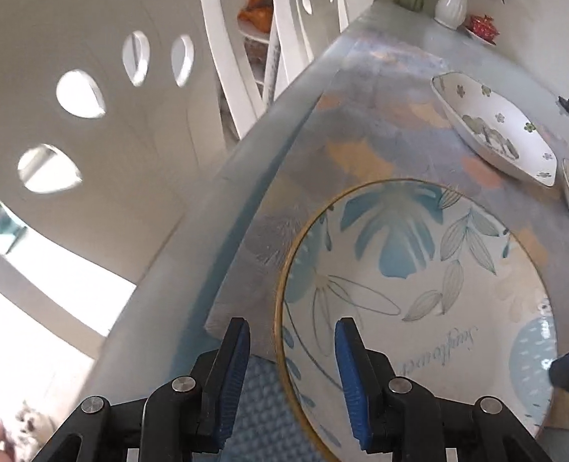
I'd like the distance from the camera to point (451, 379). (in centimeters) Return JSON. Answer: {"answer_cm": 15.0}
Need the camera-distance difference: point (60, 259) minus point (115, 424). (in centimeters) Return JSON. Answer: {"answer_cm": 13.9}
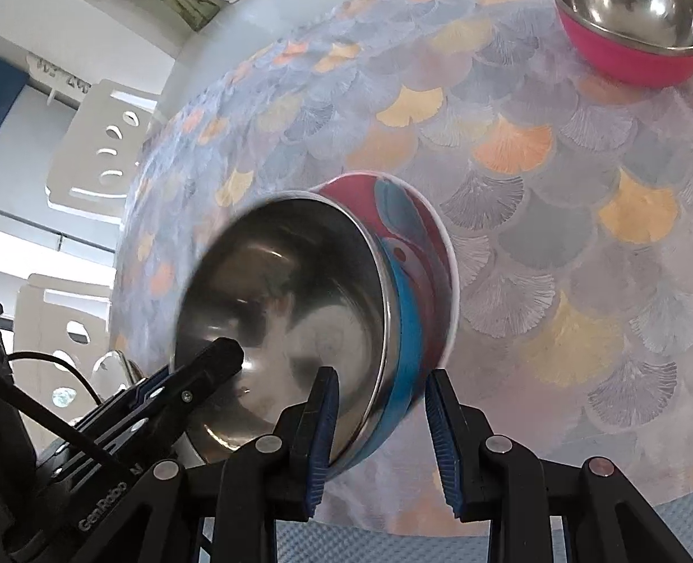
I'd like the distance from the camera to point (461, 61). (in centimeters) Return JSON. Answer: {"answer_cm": 23.2}
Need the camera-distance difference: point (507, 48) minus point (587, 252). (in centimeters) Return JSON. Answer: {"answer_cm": 5.4}
